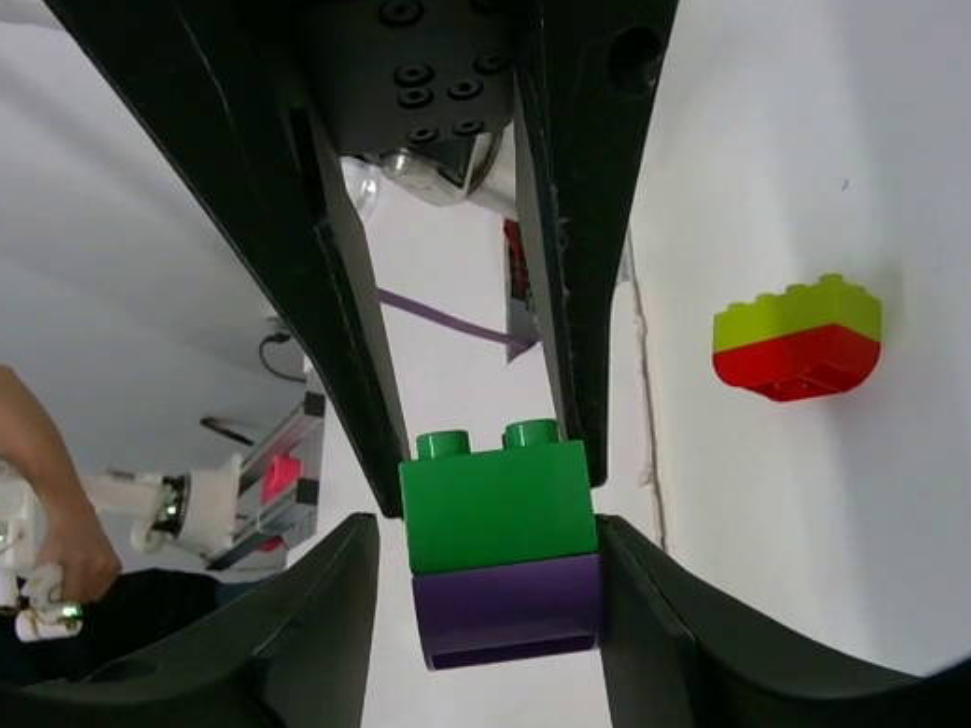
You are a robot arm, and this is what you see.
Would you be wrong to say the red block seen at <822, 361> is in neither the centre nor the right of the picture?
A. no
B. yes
B
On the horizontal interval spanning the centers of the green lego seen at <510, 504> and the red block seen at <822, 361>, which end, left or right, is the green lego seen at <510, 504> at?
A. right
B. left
B
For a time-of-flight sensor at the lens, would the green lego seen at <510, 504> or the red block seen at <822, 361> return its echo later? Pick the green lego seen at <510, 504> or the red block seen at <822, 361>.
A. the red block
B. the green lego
A
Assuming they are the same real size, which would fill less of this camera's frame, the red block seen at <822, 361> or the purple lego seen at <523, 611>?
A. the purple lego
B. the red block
B
